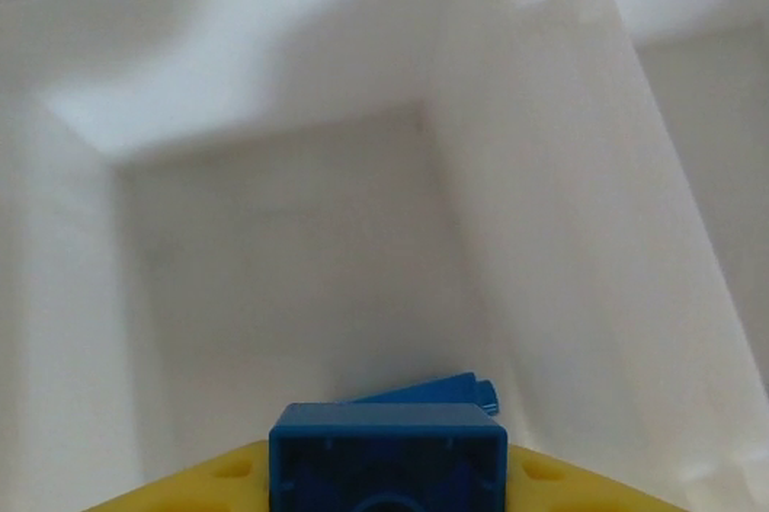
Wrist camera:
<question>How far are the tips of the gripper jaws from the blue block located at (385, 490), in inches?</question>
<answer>~0.9 inches</answer>
